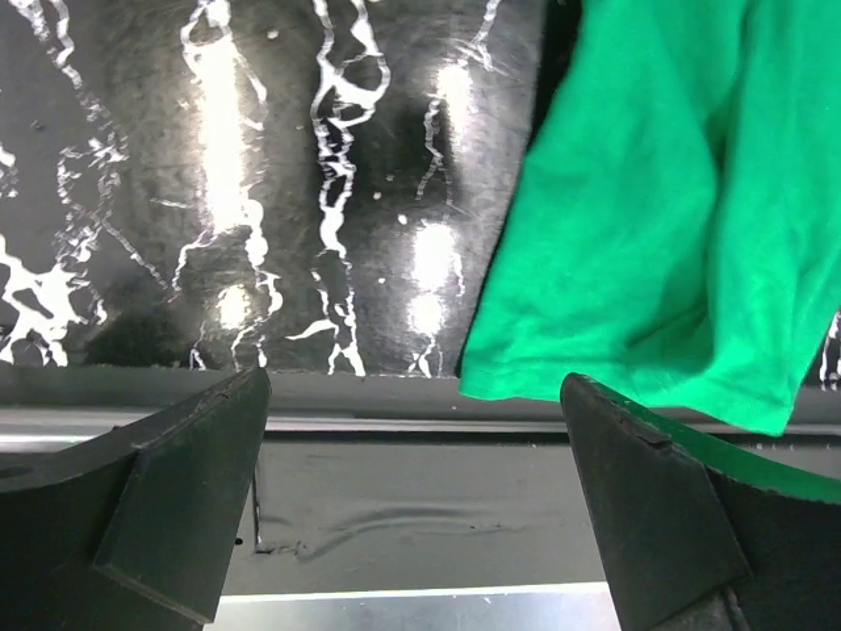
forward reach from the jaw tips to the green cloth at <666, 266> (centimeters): 9.3
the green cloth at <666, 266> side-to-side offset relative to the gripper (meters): 0.116 right
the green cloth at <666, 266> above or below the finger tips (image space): above
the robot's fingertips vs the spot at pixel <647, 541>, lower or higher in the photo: higher
